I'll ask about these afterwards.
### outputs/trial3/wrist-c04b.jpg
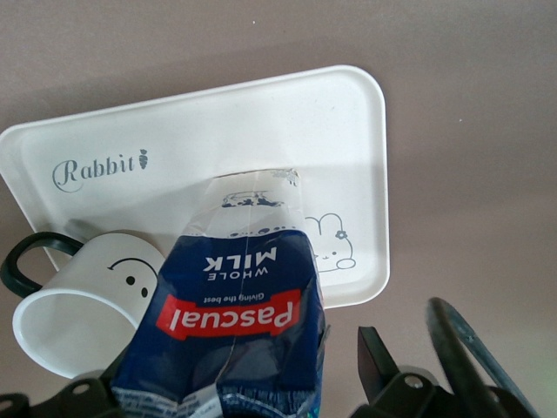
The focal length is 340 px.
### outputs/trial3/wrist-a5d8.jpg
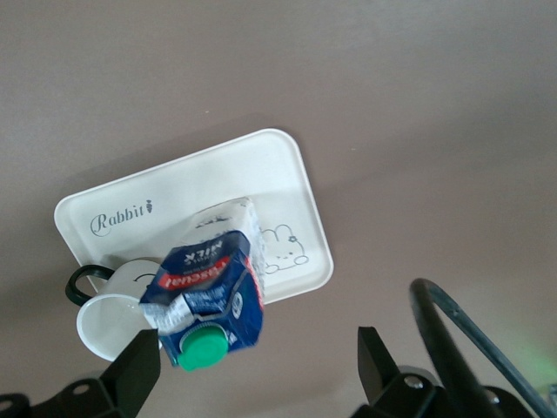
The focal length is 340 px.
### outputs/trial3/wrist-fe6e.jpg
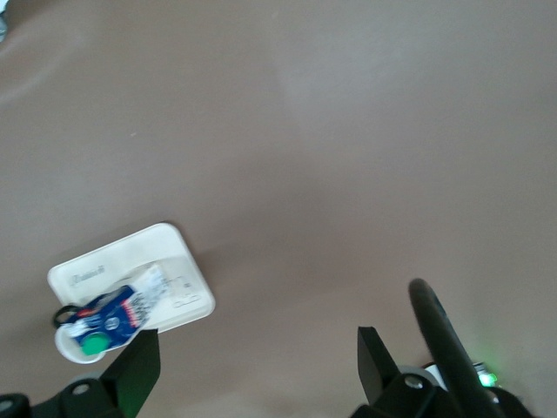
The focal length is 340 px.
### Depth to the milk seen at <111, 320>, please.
roughly 0.517 metres

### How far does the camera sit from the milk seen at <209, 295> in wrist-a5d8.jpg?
roughly 0.228 metres

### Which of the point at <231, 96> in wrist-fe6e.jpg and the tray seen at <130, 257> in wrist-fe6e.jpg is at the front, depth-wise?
the point at <231, 96> in wrist-fe6e.jpg

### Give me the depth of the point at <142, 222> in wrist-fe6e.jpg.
roughly 0.669 metres

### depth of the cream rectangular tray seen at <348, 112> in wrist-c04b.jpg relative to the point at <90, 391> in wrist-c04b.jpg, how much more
roughly 0.156 metres

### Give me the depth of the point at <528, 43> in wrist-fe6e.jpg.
roughly 0.546 metres

